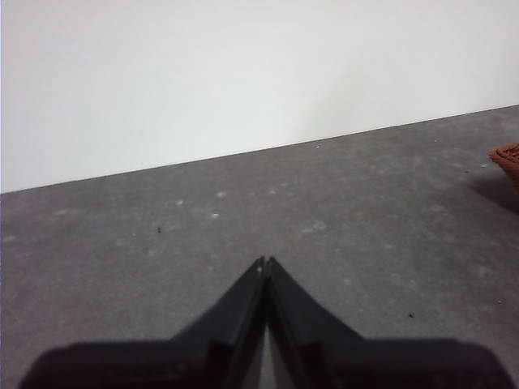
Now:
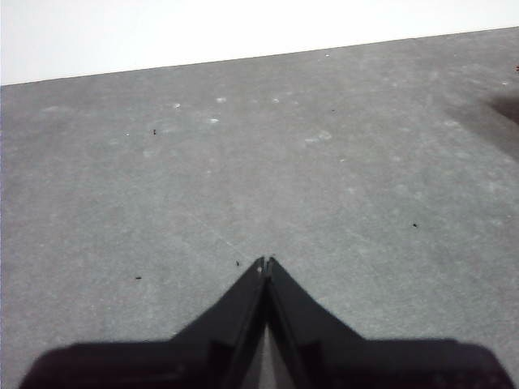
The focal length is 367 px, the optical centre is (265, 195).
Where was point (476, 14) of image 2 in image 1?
[450, 101]
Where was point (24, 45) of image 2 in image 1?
[40, 154]
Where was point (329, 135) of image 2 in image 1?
[323, 225]
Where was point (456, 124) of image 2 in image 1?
[442, 208]
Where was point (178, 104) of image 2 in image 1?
[181, 201]
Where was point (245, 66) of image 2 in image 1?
[243, 160]
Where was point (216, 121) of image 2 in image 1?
[217, 215]
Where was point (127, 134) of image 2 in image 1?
[133, 233]
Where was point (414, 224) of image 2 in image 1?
[410, 315]
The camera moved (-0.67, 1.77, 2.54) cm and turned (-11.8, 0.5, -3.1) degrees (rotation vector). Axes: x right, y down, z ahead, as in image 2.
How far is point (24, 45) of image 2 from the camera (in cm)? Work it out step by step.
Same point in image 1: (40, 154)
Lens distortion: small
Without the rotation = (40, 154) rotated by (11.8, -0.5, 3.1) degrees = (29, 61)
Shift in y = 61 - 45 = 16 px
Pixels from centre = 61 - 195 = -134 px
Depth = (focal length * move down - pixels from centre * move ahead) / shift = (367 * 1.77 - (-134) * 2.54) / 16 = (649.59 - (-340.36)) / 16 = 989.95 / 16 = 61.9 cm
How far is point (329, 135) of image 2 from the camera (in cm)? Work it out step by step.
Same point in image 1: (323, 225)
Lens distortion: small
Without the rotation = (323, 225) rotated by (11.8, -0.5, 3.1) degrees = (320, 152)
Shift in y = 152 - 135 = 17 px
Pixels from centre = 152 - 195 = -43 px
Depth = (focal length * move down - pixels from centre * move ahead) / shift = (367 * 1.77 - (-43) * 2.54) / 17 = (649.59 - (-109.22)) / 17 = 758.81 / 17 = 44.6 cm
